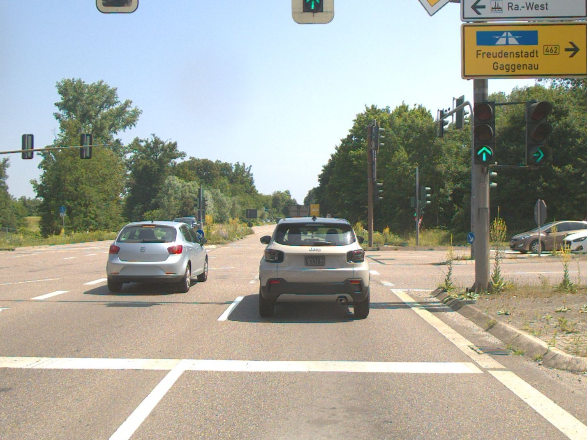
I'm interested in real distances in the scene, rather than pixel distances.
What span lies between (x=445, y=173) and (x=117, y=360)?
54.4 m

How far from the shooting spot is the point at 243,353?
304 inches

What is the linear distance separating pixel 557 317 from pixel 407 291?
5009mm

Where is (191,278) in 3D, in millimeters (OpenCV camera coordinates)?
(-2224, 1221, 14641)

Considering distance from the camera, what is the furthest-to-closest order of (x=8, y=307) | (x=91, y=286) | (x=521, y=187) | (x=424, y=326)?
(x=521, y=187) → (x=91, y=286) → (x=8, y=307) → (x=424, y=326)

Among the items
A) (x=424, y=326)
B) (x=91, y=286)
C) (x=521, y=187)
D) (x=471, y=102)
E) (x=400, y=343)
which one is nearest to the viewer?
(x=400, y=343)

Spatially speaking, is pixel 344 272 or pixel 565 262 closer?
pixel 344 272

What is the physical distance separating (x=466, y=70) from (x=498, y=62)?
0.61 meters

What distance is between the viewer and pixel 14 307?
11603 millimetres

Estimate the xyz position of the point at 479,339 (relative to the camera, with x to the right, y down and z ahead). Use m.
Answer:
(2.46, 1.50, 8.69)

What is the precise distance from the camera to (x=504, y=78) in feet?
40.8

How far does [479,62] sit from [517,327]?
5586mm

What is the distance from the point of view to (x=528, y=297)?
38.4ft

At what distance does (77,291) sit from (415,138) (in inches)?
1953

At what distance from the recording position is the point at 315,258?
32.4ft

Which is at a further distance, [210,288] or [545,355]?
[210,288]

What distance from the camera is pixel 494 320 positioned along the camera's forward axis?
9.38 metres

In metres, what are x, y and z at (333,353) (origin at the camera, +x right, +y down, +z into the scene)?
(0.46, 1.47, 7.63)

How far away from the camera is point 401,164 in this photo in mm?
63475

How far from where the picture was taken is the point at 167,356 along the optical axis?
293 inches

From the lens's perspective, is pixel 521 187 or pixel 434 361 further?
pixel 521 187

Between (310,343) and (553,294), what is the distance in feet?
18.4

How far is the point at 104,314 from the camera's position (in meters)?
10.7
